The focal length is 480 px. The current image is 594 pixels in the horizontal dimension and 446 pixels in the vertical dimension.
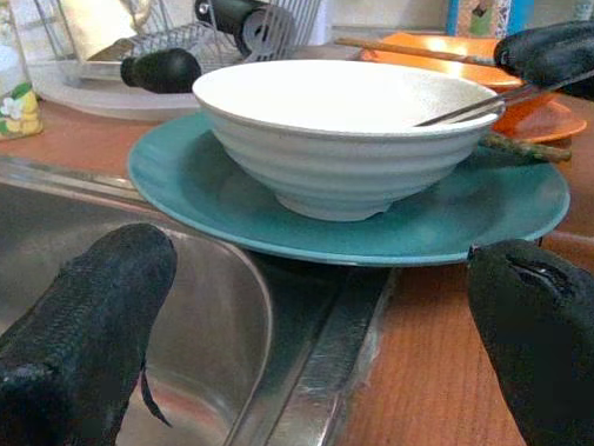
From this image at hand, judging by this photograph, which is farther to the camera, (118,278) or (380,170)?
(380,170)

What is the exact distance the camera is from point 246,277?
235 millimetres

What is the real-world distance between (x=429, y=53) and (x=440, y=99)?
12.7 centimetres

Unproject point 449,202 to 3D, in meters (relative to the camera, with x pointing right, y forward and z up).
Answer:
(0.085, 0.269, 0.011)

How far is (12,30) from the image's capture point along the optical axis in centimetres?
37.8

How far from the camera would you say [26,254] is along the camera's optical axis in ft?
1.13

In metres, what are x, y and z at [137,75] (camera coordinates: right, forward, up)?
(-0.148, 0.432, 0.136)

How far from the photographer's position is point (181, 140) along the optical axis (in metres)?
0.29

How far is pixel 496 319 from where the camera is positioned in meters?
0.09

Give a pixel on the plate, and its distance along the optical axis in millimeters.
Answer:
[448,224], 252 millimeters

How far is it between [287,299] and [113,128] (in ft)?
0.97

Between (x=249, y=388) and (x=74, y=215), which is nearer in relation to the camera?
(x=249, y=388)

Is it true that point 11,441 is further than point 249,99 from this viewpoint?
No

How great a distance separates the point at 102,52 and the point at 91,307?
1.677 ft

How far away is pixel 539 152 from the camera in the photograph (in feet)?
0.88

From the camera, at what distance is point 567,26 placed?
8.86 inches

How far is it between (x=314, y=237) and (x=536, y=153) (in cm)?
13.6

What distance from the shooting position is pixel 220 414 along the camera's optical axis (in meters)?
0.29
